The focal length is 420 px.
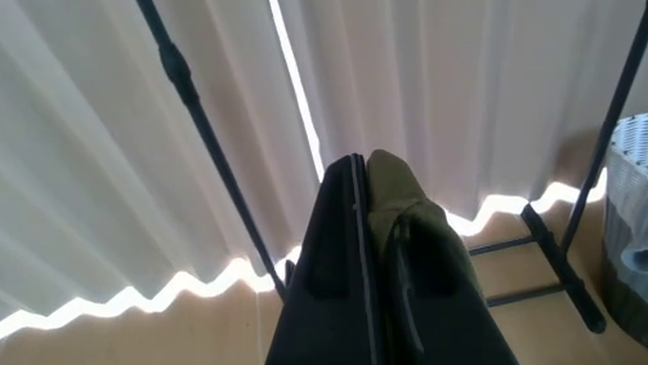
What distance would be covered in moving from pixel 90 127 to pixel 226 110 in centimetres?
26.6

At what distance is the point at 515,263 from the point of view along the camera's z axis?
1.15 meters

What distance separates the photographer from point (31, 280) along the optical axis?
1.19 metres

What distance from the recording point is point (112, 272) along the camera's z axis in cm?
119.9

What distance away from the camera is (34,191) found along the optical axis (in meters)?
0.95

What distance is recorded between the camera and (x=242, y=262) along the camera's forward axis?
50.58 inches

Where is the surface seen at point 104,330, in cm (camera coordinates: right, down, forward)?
(-65.9, 44.7, 126.5)

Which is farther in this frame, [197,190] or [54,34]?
[197,190]

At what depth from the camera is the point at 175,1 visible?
723mm

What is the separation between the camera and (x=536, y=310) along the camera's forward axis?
1050mm

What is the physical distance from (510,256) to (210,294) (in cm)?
88.9

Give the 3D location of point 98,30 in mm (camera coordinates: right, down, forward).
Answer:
(-388, -263, 732)

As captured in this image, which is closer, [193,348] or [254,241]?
[254,241]

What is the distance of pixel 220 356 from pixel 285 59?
810 mm

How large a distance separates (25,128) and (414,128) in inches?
32.49

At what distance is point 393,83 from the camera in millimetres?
875

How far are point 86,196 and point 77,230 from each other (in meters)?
0.11

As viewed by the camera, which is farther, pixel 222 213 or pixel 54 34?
pixel 222 213

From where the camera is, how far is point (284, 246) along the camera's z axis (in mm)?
1259

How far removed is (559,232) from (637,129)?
1.327ft

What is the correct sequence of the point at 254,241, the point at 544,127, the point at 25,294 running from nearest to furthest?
the point at 254,241, the point at 544,127, the point at 25,294

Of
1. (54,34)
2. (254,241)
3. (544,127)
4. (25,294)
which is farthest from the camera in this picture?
(25,294)

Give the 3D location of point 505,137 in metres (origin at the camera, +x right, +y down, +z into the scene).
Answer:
(0.471, -0.117, 1.073)
